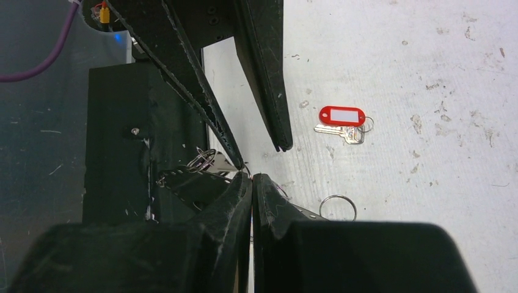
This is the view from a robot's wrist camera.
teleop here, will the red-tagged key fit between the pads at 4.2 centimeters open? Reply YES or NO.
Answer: YES
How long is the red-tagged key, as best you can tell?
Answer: Measured along its longest side, the red-tagged key is about 4.9 centimeters.
